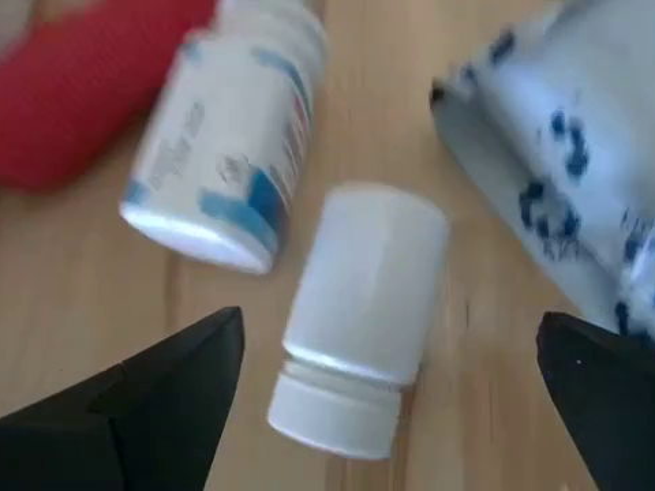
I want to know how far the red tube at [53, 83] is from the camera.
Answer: approximately 0.160 m
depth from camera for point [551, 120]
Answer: approximately 0.127 m
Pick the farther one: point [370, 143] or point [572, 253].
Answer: point [370, 143]
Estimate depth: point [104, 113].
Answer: approximately 0.170 m
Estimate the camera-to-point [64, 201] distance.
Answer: approximately 0.190 m
